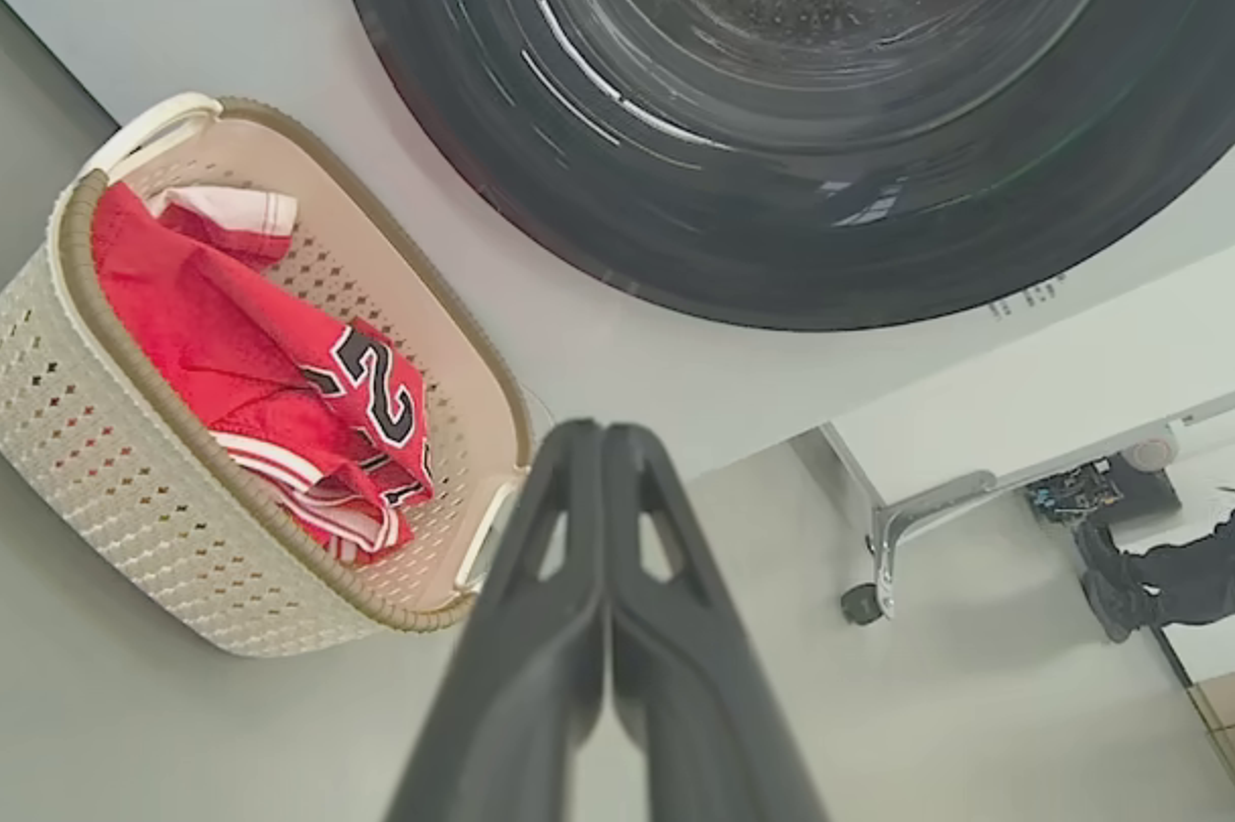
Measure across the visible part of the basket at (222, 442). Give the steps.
Actual size ~ 25.2 cm
Opposite edges: (107, 558), (415, 250)
Apparent size = sqrt((415 - 107)**2 + (558 - 250)**2) = 436 px
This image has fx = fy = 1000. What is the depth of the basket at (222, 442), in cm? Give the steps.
Depth = focal length * actual size / apparent size = 1000 * 25.2 / 436 = 57.8 cm
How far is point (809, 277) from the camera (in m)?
0.558
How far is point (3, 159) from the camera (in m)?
0.558
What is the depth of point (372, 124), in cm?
59.7
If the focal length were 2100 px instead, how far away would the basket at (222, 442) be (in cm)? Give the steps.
Depth = focal length * actual size / apparent size = 2100 * 25.2 / 436 = 121.4 cm
